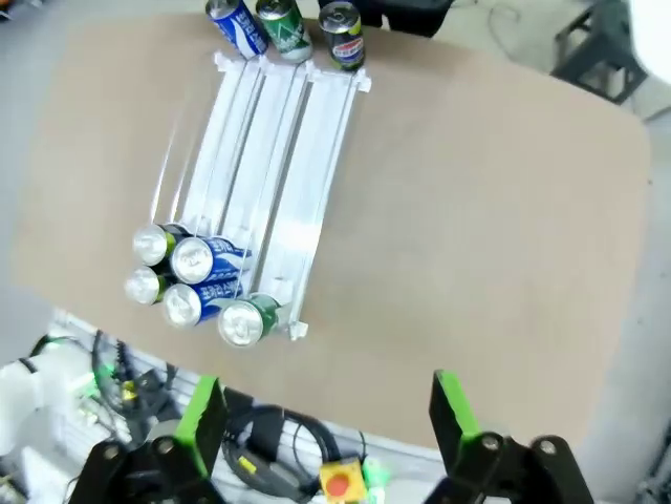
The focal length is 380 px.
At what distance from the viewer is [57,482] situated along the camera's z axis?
725 mm

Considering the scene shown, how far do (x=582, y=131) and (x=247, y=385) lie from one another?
2.109ft

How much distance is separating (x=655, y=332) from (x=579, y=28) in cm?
139.1

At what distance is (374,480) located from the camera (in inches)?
25.59

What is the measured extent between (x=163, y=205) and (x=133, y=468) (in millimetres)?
550

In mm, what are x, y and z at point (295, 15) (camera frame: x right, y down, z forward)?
(-53, -309, 408)

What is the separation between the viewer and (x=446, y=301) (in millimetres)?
506

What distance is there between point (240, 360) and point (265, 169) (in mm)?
285

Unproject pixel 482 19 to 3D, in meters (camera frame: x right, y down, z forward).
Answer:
(0.631, -1.045, 1.328)

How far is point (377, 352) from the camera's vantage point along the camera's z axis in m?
0.521

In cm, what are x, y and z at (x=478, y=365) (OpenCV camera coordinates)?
(20.1, 14.8, 50.2)

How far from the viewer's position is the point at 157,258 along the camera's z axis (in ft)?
1.403

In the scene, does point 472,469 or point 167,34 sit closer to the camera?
point 472,469

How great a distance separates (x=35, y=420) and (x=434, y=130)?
1.411 meters

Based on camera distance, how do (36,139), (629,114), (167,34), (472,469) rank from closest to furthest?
(472,469)
(629,114)
(167,34)
(36,139)

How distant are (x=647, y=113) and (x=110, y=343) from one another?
7.105 feet

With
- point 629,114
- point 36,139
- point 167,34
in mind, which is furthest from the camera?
point 36,139

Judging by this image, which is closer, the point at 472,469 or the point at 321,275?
the point at 472,469

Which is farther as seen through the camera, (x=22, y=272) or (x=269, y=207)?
(x=22, y=272)

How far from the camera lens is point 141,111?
56.5 cm

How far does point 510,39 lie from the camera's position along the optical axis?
131.6cm

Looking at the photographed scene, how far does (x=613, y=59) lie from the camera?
35.96 inches

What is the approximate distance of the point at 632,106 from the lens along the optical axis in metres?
1.228
